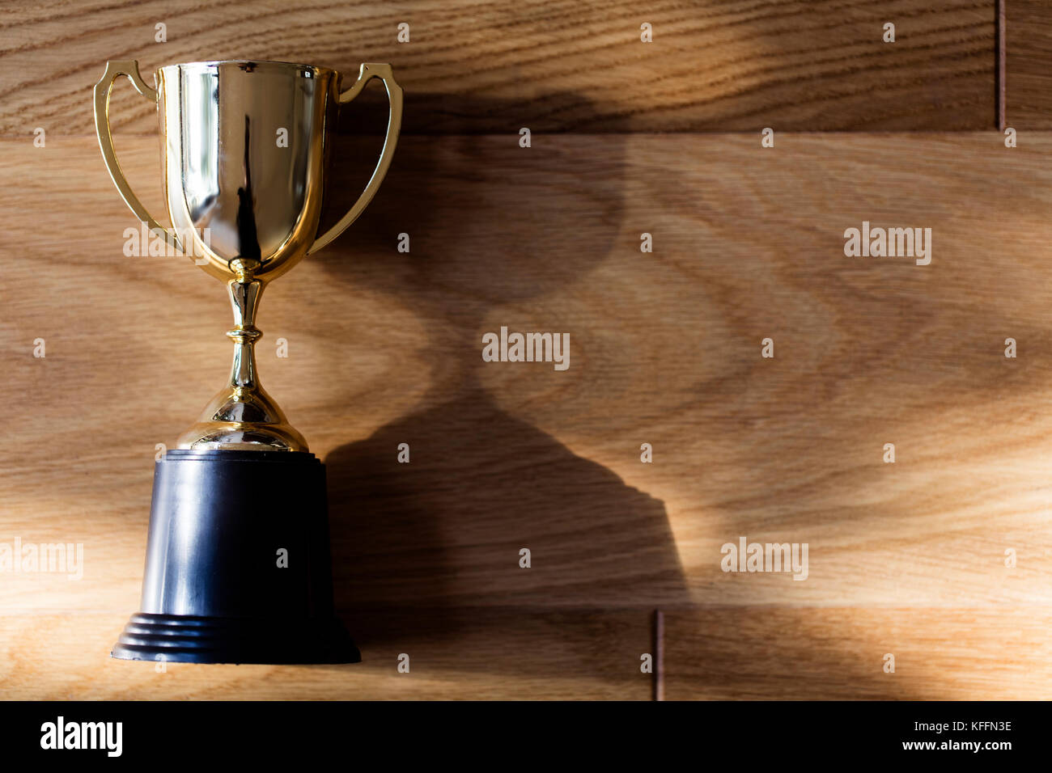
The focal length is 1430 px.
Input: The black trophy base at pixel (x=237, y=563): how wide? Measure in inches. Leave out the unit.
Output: 3.0
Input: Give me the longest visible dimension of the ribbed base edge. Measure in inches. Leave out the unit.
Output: 3.3
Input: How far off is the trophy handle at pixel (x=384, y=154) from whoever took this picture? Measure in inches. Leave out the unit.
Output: 21.5
